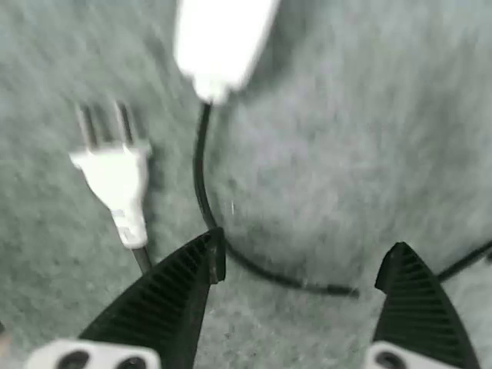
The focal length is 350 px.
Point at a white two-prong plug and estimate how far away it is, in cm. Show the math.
Position in the image: (115, 171)
Edge pixels: (91, 189), (151, 151)
Size in the image = √((151 − 91)² + (189 − 151)²) = 71 px
True size ≈ 2.4 cm
Distance = focal length × true size / size in the image = 350 × 2.4 / 71 = 11.8 cm
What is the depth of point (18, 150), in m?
0.127
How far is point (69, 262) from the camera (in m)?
0.146
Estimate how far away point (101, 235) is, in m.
0.141
